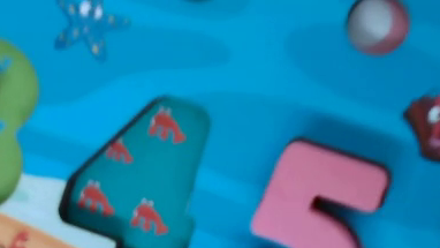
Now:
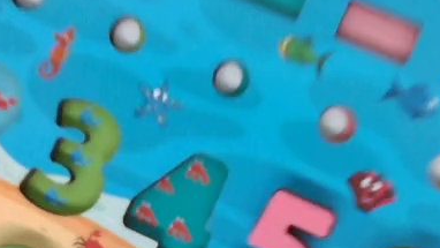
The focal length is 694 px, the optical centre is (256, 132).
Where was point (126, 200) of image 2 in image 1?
[59, 181]
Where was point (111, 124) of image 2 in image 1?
[23, 65]
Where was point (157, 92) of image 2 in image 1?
[85, 7]
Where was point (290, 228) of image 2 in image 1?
[318, 202]
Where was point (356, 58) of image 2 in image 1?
out of view
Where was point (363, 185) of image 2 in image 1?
[431, 118]
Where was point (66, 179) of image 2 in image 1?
out of view
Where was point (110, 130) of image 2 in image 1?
[23, 76]
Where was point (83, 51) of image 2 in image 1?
out of view
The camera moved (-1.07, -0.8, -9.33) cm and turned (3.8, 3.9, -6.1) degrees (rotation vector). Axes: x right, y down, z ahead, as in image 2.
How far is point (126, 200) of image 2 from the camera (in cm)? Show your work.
In image 1: (59, 181)
Lens distortion: small
Without the rotation = (59, 181) rotated by (-3.8, -3.9, 6.1) degrees = (-1, 205)
Parallax in x = -1 - 126 = -127 px
Pixels from centre = -1 - 256 = -257 px
Depth = (focal length * move right - pixels from centre * move ahead) / parallax = (694 * (-1.07) - (-257) * (-9.33)) / (-127) = (-742.58 - 2397.81) / (-127) = -3140.39 / (-127) = 24.7 cm
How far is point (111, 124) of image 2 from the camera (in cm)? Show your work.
In image 1: (23, 65)
Lens distortion: small
Without the rotation = (23, 65) rotated by (-3.8, -3.9, 6.1) degrees = (-23, 83)
Parallax in x = -23 - 111 = -134 px
Pixels from centre = -23 - 256 = -279 px
Depth = (focal length * move right - pixels from centre * move ahead) / parallax = (694 * (-1.07) - (-279) * (-9.33)) / (-134) = (-742.58 - 2603.07) / (-134) = -3345.65 / (-134) = 25.0 cm
